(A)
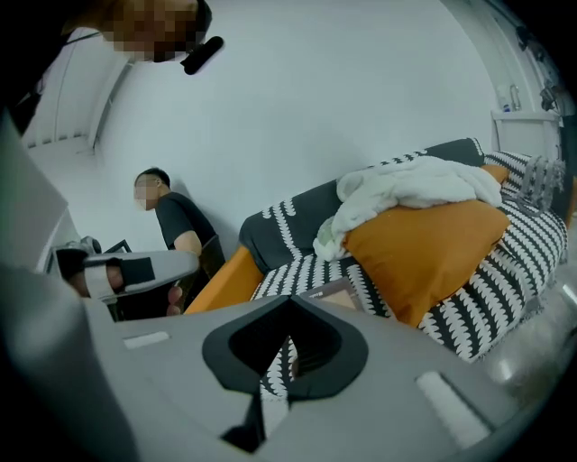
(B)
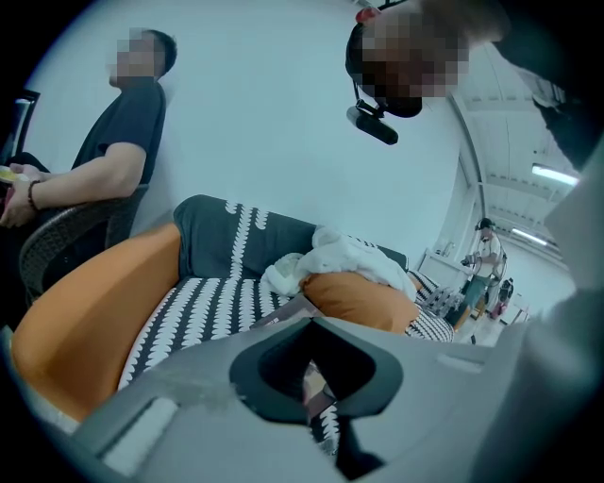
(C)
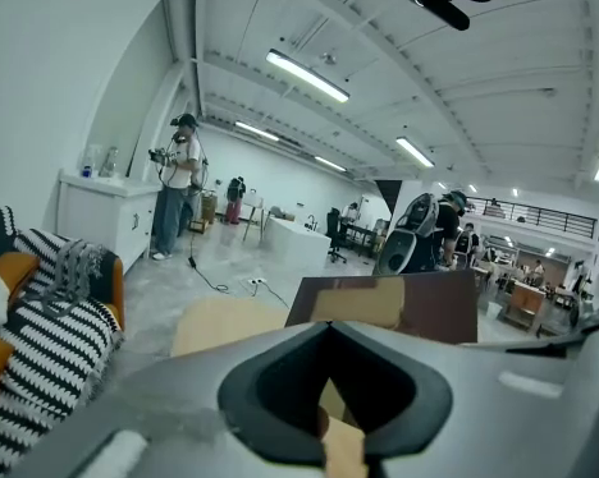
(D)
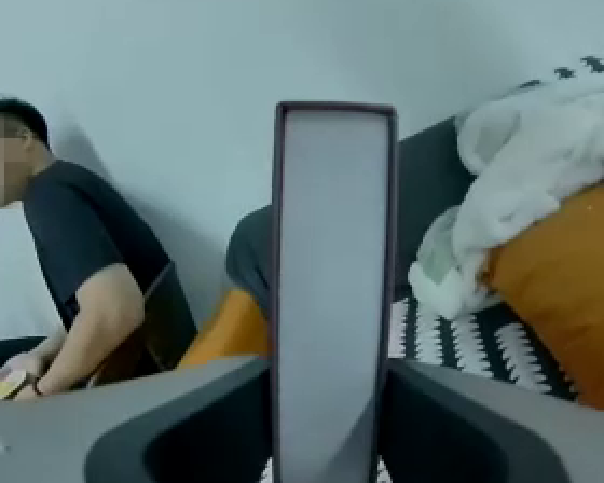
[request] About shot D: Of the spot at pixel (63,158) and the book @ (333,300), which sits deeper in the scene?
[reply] spot at pixel (63,158)
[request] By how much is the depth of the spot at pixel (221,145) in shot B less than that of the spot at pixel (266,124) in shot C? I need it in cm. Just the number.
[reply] 363.2
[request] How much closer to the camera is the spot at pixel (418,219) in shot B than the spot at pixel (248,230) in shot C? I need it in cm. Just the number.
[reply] 342.0
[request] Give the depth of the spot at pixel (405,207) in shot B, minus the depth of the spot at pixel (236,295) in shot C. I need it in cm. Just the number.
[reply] -83.4
